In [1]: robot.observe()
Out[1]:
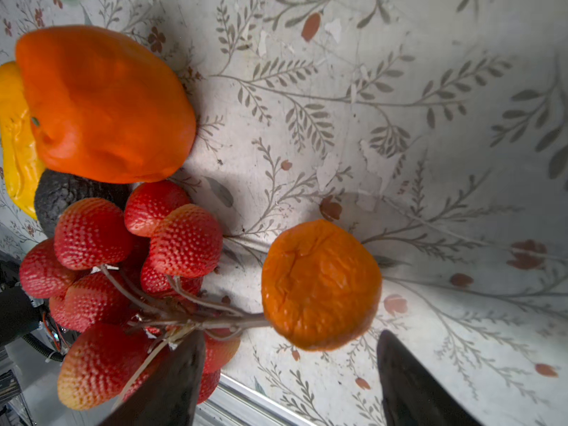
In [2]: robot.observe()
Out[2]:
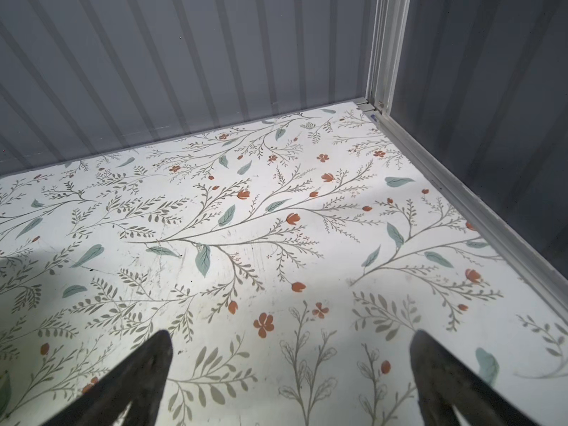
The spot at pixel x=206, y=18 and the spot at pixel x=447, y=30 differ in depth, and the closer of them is the spot at pixel x=447, y=30.
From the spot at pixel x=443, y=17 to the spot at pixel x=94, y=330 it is 0.489 m.
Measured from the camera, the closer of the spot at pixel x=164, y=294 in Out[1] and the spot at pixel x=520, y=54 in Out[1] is the spot at pixel x=520, y=54 in Out[1].
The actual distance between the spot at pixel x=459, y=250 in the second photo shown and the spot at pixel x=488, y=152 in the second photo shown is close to 0.142 m.
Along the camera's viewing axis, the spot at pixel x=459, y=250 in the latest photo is 0.207 m out.
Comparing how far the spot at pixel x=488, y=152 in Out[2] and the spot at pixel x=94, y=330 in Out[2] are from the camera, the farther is the spot at pixel x=488, y=152 in Out[2].
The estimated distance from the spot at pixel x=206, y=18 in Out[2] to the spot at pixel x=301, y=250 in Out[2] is 0.343 m.
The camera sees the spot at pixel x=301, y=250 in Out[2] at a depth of 0.230 m.
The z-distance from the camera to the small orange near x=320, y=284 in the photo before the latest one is 0.094 m.
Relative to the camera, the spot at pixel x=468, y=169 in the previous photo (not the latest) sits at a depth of 0.093 m.
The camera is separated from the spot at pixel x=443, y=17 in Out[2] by 0.289 m.
